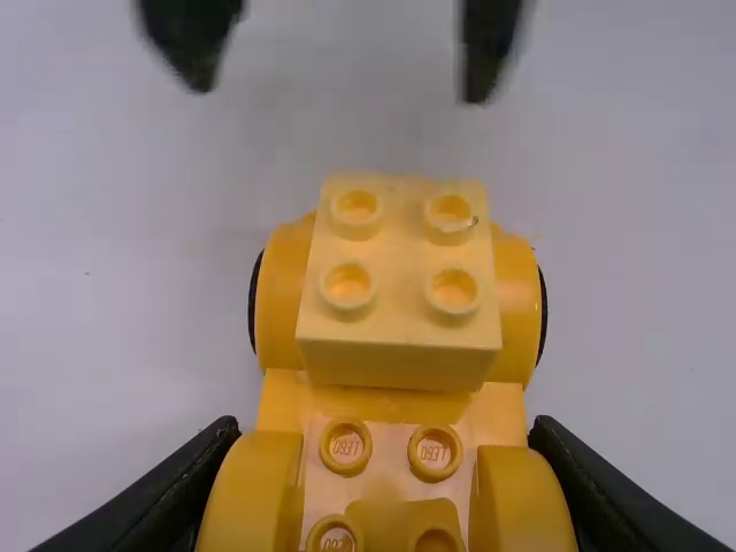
The z-distance from the camera to the spot at column 657, row 207 is 14 cm.
In camera coordinates, the spot at column 493, row 189 has a depth of 14 cm.
The segment joining the spot at column 15, row 352 and the spot at column 657, row 207 has a length of 18 cm.
Seen from the camera, the spot at column 243, row 114 lies at a depth of 16 cm.
From the lens, the spot at column 153, row 137 is about 15 cm away.
Out of the spot at column 15, row 352 and the spot at column 454, row 75, closest to the camera is the spot at column 15, row 352.
The distance from the camera to the spot at column 319, row 293 is 7 cm.
